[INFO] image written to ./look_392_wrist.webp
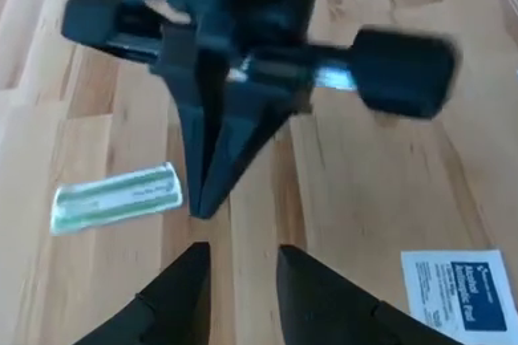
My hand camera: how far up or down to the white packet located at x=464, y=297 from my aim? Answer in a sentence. In gripper coordinates, the vertical delta from the gripper's pointing axis to the white packet located at x=464, y=297 is 7.2 cm down.
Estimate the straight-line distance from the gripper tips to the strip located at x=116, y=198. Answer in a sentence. The Euclidean distance from the gripper fingertips to the strip located at x=116, y=198 is 20.0 cm.
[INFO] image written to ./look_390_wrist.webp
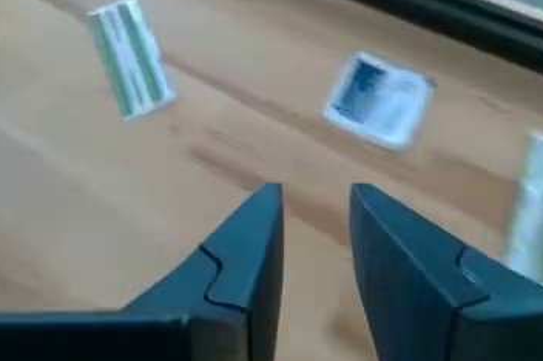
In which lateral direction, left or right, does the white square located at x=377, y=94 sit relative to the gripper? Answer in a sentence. In the photo, the white square located at x=377, y=94 is found to the right of the gripper.
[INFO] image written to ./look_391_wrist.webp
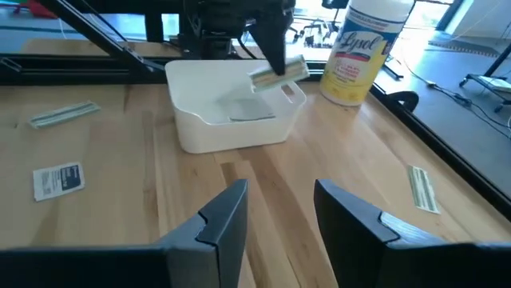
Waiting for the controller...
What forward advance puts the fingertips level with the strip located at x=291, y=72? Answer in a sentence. The axial distance from the jaws to the strip located at x=291, y=72 is 27.6 cm.
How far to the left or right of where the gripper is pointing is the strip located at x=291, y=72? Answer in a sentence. Seen from the wrist camera, the strip located at x=291, y=72 is offset from the fingertips by 3.2 cm to the right.
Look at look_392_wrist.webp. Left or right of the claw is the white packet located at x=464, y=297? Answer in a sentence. Horizontally, the white packet located at x=464, y=297 is offset from the gripper to the right.
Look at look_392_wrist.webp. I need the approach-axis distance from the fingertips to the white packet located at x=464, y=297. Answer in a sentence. In the gripper's forward direction, the gap from the tips to the white packet located at x=464, y=297 measures 9.5 cm.
